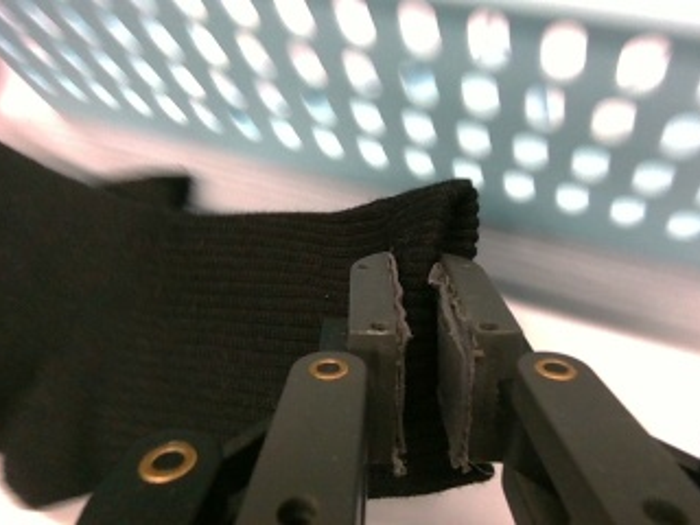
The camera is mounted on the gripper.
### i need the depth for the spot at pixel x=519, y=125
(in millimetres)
114 mm

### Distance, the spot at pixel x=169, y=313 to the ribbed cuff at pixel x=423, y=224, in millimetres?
69 mm

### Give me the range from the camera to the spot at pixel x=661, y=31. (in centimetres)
8.1 cm

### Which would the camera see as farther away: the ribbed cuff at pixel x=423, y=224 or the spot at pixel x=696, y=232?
the spot at pixel x=696, y=232

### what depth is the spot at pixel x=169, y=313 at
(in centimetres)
12.3 cm

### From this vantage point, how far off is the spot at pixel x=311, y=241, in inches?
4.6 in

